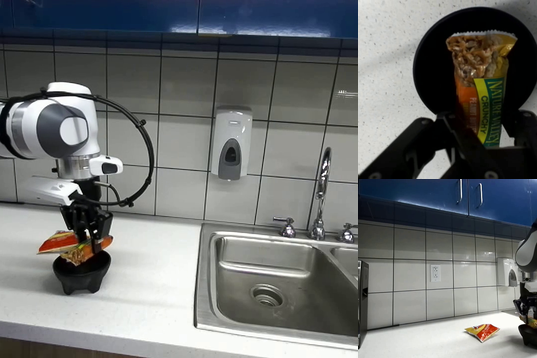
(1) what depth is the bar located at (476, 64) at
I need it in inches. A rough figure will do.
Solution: 5
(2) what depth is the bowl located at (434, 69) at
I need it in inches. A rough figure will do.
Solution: 7
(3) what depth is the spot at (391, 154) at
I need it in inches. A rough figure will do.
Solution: 4
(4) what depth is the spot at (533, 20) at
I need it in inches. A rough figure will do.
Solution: 8
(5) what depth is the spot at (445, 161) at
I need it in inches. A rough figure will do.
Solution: 12
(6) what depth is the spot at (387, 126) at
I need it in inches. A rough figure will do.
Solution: 11
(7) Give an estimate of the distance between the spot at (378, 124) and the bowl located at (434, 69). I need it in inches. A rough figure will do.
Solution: 6
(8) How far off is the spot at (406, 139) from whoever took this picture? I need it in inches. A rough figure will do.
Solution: 4
